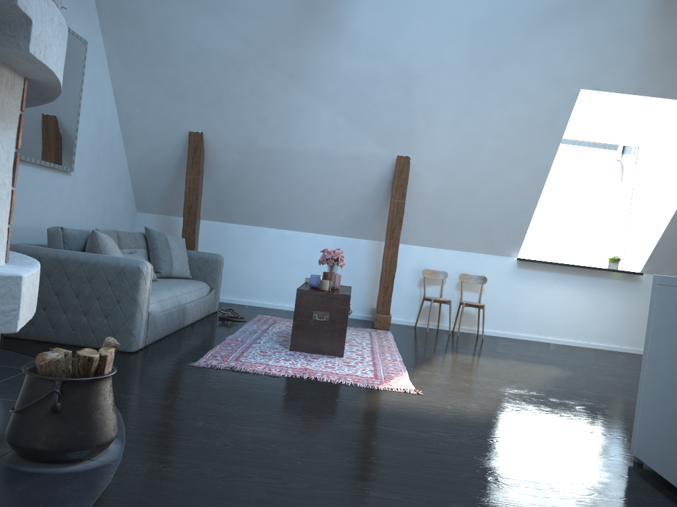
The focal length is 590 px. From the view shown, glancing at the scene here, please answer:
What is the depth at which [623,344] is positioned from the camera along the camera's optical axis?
691cm

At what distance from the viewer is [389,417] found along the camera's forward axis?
122 inches

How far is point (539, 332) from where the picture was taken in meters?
6.94

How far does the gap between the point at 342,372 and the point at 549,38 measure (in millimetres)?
3507

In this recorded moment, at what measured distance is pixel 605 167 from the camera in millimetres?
12482

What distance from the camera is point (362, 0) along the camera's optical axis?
5156mm

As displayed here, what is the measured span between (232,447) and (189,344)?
2.06 meters

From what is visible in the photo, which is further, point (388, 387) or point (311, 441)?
point (388, 387)

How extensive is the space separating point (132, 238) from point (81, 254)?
147 cm

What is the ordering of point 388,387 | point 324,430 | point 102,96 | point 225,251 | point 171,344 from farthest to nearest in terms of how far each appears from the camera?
point 225,251 → point 102,96 → point 171,344 → point 388,387 → point 324,430

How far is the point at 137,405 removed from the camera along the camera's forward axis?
2.80 metres

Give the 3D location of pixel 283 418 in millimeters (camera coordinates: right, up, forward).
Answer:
(-267, -811, 2872)

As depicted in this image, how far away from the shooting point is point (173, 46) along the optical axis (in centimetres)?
561

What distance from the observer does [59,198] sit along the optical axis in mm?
5187

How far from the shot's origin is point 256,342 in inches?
186

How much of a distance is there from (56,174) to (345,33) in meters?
2.85

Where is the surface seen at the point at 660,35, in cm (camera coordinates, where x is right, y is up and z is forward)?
(280, 190, 511)

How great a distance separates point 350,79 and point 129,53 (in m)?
2.16

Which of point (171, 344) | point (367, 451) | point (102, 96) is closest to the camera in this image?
point (367, 451)

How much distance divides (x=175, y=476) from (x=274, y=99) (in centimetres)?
447

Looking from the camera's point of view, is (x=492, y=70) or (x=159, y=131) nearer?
(x=492, y=70)

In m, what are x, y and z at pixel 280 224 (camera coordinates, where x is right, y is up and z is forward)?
(-0.69, 0.35, 6.95)
